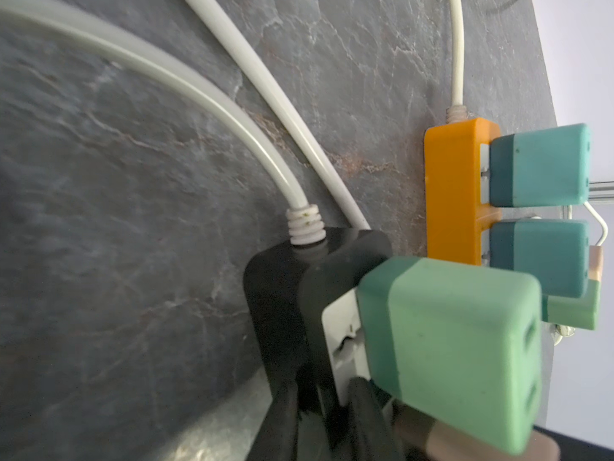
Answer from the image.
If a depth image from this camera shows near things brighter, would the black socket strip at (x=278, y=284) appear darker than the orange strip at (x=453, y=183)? no
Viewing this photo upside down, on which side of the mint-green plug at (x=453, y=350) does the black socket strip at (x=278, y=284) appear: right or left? right
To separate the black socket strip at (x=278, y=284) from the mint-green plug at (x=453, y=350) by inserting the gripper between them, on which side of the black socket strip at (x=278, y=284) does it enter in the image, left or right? right
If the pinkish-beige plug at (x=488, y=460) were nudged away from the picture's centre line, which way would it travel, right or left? right
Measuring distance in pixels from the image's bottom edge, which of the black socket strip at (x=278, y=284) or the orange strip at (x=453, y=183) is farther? the orange strip
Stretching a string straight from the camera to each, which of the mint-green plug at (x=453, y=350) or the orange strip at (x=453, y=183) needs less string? the mint-green plug
